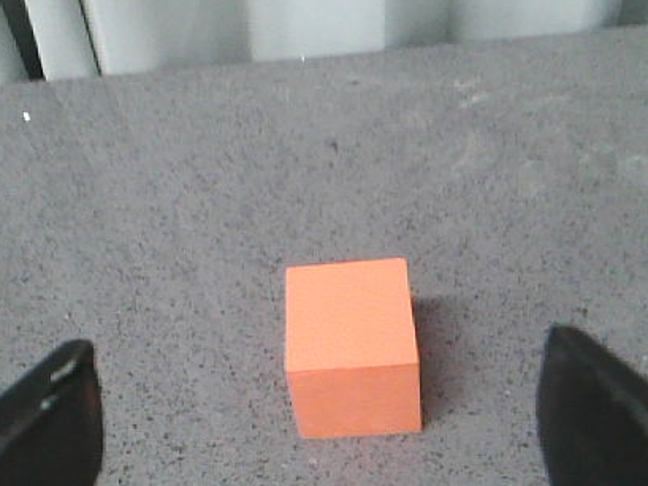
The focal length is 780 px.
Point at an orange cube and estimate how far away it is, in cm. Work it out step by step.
Pixel: (350, 337)
Edge pixels: (343, 264), (358, 434)
Size in pixels = √((358 − 343)² + (434 − 264)²) = 171 px
Real size ≈ 8.1 cm
Depth = focal length × real size / size in pixels = 780 × 8.1 / 171 = 36.9 cm
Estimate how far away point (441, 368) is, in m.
0.41
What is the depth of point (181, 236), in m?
0.49
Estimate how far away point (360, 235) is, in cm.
47.8
